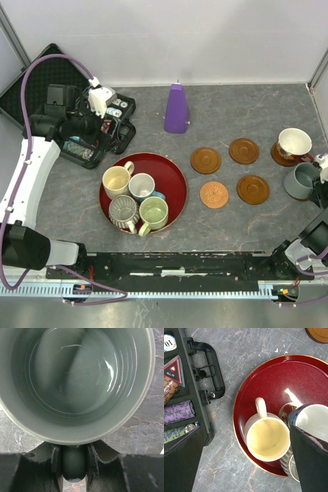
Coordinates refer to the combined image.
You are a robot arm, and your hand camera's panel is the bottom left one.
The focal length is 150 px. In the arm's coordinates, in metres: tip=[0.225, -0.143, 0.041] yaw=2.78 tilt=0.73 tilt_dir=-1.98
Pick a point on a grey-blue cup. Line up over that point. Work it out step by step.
Grey-blue cup: at (68, 379)
Going straight down, the gripper lands at: (74, 427)
Error right in the image ≈ -0.005 m
Error up in the image ≈ 0.048 m
Image right, in the arm's axes = (cos(yaw), sin(yaw)) = (cos(2.78), sin(2.78)) = (-0.935, 0.354)
Image up, in the arm's axes = (-sin(yaw), cos(yaw)) = (-0.354, -0.935)
Move = error right × image right + error up × image up = -0.005 × (-0.935, 0.354) + 0.048 × (-0.354, -0.935) = (-0.012, -0.047) m
Target = tip + move = (0.225, -0.143) + (-0.012, -0.047) = (0.213, -0.190) m
Distance to move = √((-0.012)² + (-0.047)²) = 0.049 m
Lined up already (within 0.02 m)? 0.049 ≥ 0.02, so no
